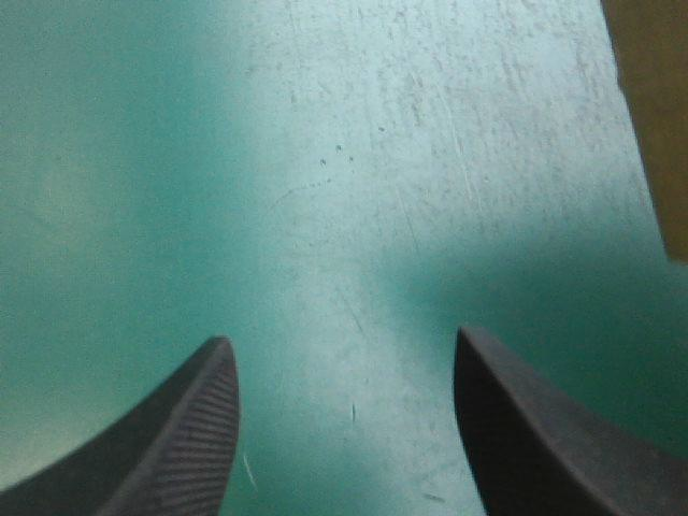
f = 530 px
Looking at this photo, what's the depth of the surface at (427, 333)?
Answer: about 283 millimeters
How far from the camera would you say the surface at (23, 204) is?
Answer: about 300 millimeters
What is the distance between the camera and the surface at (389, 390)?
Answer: about 271 millimeters
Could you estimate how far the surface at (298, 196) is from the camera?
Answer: about 310 millimeters
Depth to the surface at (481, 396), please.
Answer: about 100 millimeters
